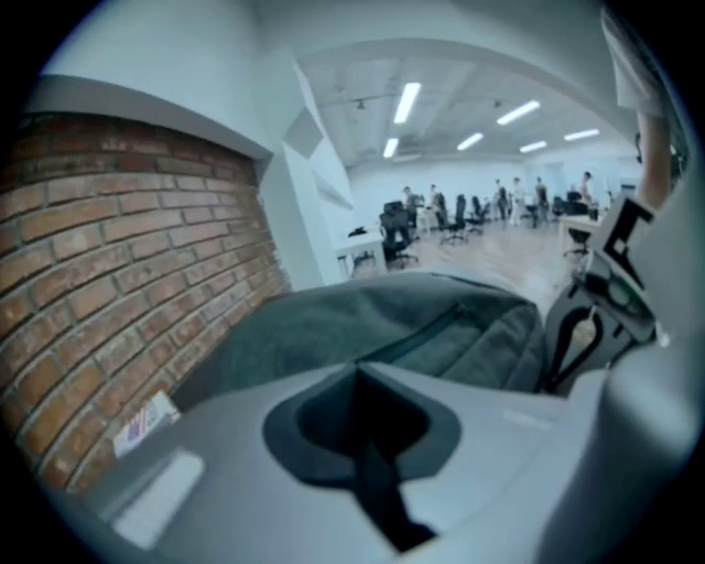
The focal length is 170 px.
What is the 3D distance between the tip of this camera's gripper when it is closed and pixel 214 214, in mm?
668

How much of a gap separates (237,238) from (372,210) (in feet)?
15.808

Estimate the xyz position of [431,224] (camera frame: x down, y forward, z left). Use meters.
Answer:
(-1.705, 4.286, -2.223)

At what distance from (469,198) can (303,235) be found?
572.4 cm

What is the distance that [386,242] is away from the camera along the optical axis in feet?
8.954

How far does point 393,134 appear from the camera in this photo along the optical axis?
3240 millimetres

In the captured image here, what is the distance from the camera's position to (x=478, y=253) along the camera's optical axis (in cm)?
255.3

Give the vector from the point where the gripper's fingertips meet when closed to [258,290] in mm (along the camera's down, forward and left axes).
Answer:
(-28, 527, 403)

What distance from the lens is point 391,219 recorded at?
8.156 feet

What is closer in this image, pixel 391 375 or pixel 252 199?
pixel 391 375

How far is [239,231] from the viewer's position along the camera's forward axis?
1.882ft

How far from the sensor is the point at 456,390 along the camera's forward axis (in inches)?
2.37

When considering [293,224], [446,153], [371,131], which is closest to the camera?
[293,224]

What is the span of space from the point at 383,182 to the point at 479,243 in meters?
3.234

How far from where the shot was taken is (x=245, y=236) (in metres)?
0.603

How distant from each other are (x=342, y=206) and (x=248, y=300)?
128.78 inches

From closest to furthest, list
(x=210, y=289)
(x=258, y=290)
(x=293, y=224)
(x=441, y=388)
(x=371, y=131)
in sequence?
1. (x=441, y=388)
2. (x=210, y=289)
3. (x=258, y=290)
4. (x=293, y=224)
5. (x=371, y=131)

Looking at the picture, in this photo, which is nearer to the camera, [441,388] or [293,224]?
[441,388]

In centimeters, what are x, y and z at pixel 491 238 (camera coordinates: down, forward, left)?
(-104.4, 305.2, -316.7)

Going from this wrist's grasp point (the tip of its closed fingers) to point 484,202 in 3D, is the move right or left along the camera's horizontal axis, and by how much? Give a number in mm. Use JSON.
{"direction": "right", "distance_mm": 4173}

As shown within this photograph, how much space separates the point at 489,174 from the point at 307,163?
615.5 cm

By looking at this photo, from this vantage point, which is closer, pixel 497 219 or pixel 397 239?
pixel 397 239

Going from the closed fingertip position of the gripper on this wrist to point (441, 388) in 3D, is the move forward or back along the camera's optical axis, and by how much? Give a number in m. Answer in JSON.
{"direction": "back", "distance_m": 0.045}

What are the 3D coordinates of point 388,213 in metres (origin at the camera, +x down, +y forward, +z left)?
(-1.124, 2.464, -0.560)

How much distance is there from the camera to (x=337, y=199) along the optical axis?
9.247 feet

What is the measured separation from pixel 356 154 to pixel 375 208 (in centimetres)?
167.7

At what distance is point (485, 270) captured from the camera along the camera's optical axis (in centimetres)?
203.4
